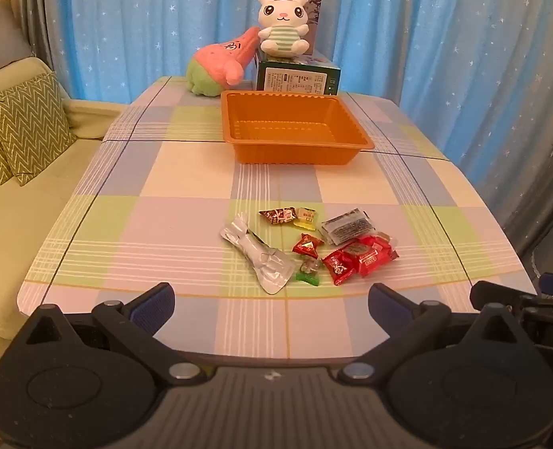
I'm trying to tell which is farther from the camera, pixel column 123, row 105 or pixel column 278, row 46.

Pixel column 123, row 105.

Is the distance from the camera to pixel column 321, row 38 greater than the distance to pixel column 155, row 37? Reply YES or NO.

NO.

How much distance separates the camera from pixel column 40, row 87? No need to be exact.

85cm.

Are the camera and pixel column 268, row 252 less than 20cm apart? Reply YES or NO.

NO.

Tell me the distance from the camera to pixel column 250, row 219. No need to be exact.

43cm.

What distance is there between pixel column 321, row 38 and pixel column 40, row 87? No need to be exact.

113cm.

How far is pixel column 268, row 252 to pixel column 123, row 105? No need to be exact.

107cm.

